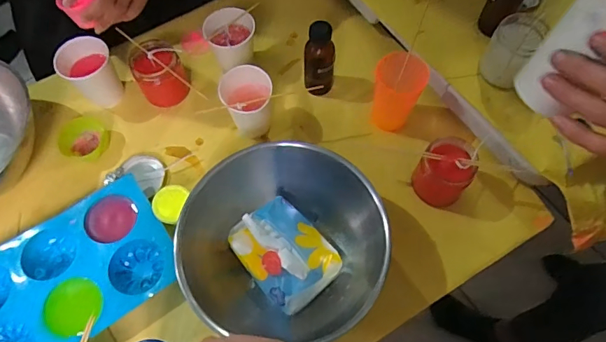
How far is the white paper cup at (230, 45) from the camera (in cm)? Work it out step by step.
Edges: (226, 7), (226, 71)
True size ~ 9.6 cm
Size in the image = 71 - 7 = 64 px
Focal length ~ 440 px
Depth = focal length * true size / size in the image = 440 * 9.6 / 64 = 66.0 cm
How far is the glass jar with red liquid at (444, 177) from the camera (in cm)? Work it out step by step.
Edges: (466, 143), (423, 201)
True size ~ 9.2 cm
Size in the image = sqrt((466 - 423)**2 + (201 - 143)**2) = 72 px
Depth = focal length * true size / size in the image = 440 * 9.2 / 72 = 56.2 cm
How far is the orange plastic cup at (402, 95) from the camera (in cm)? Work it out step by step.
Edges: (414, 54), (374, 124)
True size ~ 11.1 cm
Size in the image = sqrt((414 - 374)**2 + (124 - 54)**2) = 81 px
Depth = focal length * true size / size in the image = 440 * 11.1 / 81 = 60.3 cm
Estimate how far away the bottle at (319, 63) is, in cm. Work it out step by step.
Edges: (319, 20), (319, 96)
True size ~ 10.8 cm
Size in the image = 96 - 20 = 76 px
Depth = focal length * true size / size in the image = 440 * 10.8 / 76 = 62.5 cm
